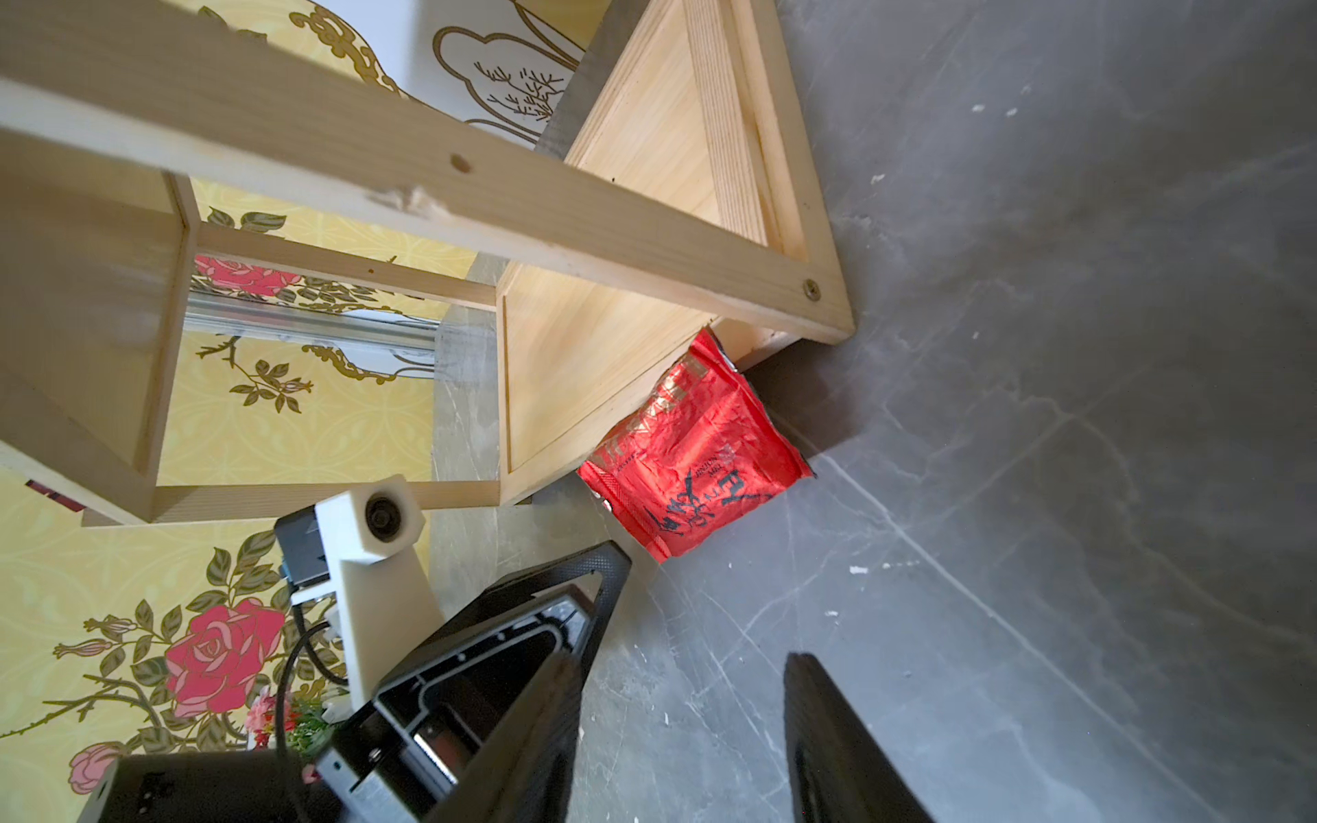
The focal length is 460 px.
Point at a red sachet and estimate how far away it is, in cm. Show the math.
Location: (697, 458)
Edges: (645, 403), (731, 521)
Size in pixels = sqrt((731 - 645)^2 + (521 - 403)^2) = 146 px
Physical size: about 5.0 cm
Depth = focal length * physical size / size in pixels = 460 * 5.0 / 146 = 15.8 cm
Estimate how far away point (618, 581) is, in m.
0.225
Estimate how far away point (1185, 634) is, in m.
0.092
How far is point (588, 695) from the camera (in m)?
0.278
